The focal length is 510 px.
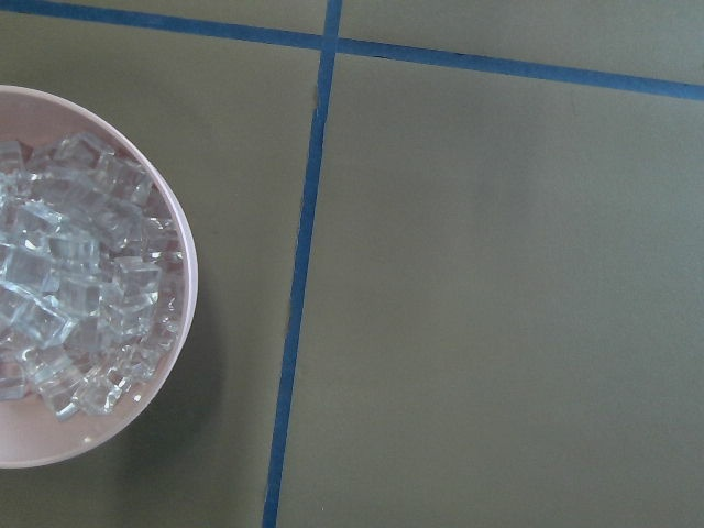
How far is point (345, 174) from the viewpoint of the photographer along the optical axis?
0.357 meters

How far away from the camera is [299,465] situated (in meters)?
0.370

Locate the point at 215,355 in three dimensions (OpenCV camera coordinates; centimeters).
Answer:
(-9.9, 6.7, 36.5)

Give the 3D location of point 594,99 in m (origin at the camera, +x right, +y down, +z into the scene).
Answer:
(0.167, -0.113, 0.353)

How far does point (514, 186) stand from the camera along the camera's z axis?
0.357 m

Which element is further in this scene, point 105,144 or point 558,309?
point 558,309

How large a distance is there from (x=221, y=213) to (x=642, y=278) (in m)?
0.302

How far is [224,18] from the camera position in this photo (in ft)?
1.150

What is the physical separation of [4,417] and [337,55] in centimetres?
31.5

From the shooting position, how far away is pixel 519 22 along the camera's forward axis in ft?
1.148

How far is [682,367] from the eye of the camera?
36.4 cm

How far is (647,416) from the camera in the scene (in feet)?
1.202

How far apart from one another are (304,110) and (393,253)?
0.118 meters

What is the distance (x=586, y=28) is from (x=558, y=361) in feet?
0.766

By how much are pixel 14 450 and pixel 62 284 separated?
0.315 feet

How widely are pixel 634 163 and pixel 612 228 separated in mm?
47

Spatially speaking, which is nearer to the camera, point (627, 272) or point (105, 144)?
point (105, 144)

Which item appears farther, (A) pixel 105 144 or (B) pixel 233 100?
(B) pixel 233 100

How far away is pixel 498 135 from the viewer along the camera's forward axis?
355 mm

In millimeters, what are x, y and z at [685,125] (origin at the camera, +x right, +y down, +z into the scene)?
(232, -95, 354)

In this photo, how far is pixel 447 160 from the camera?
35.6 cm
